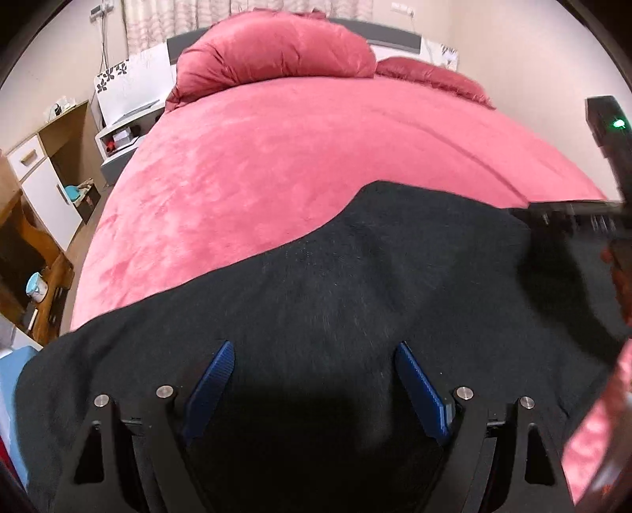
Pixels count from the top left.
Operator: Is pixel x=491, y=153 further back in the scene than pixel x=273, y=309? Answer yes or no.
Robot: Yes
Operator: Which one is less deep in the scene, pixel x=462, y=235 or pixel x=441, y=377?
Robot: Pixel x=441, y=377 is in front.
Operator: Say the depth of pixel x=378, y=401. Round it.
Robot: I'd say 4 in.
